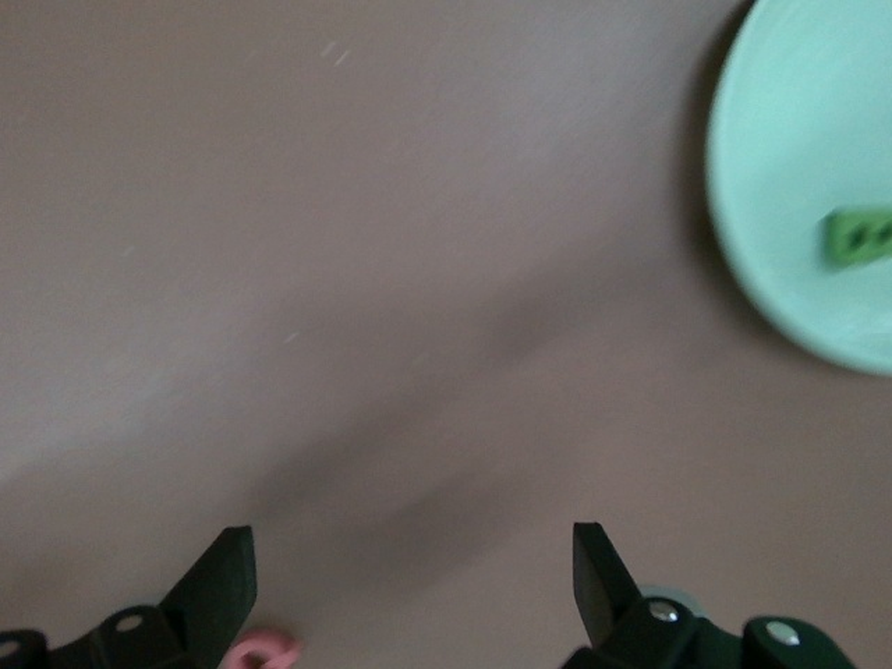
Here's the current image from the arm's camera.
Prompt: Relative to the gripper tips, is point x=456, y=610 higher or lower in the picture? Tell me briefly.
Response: Point x=456, y=610 is lower in the picture.

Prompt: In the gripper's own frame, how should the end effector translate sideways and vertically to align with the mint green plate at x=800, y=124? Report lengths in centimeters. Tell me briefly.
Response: Move the gripper 16.6 centimeters right and 14.3 centimeters up.

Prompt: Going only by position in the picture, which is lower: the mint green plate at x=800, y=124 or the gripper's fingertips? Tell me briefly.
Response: In the picture, the gripper's fingertips appear lower than the mint green plate at x=800, y=124.

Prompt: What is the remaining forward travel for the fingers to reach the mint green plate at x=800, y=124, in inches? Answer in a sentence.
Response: The forward offset of the mint green plate at x=800, y=124 from the gripper's fingertips along the tool axis is 3.4 inches.

